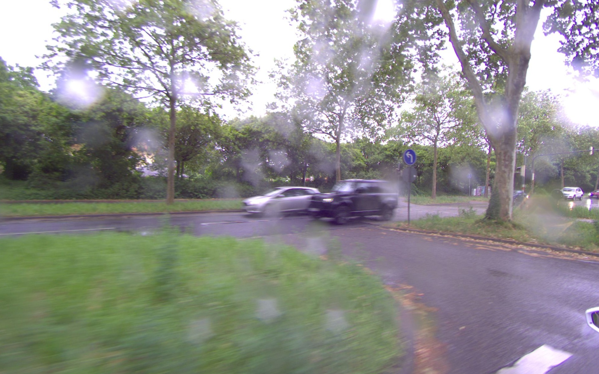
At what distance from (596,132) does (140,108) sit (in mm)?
62803

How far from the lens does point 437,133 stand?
30.0 meters

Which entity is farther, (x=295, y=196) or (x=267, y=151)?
(x=267, y=151)

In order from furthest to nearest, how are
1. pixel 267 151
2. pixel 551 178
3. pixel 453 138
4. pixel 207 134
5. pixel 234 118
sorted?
1. pixel 551 178
2. pixel 453 138
3. pixel 234 118
4. pixel 267 151
5. pixel 207 134

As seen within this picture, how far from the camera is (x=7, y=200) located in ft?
47.6

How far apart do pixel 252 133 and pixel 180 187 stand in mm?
7154

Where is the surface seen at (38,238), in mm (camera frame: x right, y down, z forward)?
(-4677, 881, 5550)

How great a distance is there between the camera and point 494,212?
1036 centimetres

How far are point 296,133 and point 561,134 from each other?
37.8 m

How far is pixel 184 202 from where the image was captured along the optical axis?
1651 cm

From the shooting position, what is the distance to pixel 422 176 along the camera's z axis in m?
45.5

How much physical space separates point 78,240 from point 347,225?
8787 millimetres

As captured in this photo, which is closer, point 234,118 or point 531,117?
point 234,118

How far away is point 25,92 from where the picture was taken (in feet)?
71.3

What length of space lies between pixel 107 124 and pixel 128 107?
337cm

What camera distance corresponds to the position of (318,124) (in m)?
25.1

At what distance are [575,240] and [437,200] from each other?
2095 centimetres

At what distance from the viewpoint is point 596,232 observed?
8.15 meters

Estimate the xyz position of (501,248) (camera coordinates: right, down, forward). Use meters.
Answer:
(5.07, 1.48, 7.72)

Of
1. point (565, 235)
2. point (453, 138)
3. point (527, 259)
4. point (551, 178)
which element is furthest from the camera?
point (551, 178)

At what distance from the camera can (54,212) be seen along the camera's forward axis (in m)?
13.0

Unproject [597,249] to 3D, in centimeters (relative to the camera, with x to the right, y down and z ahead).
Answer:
(701, 140, 720)
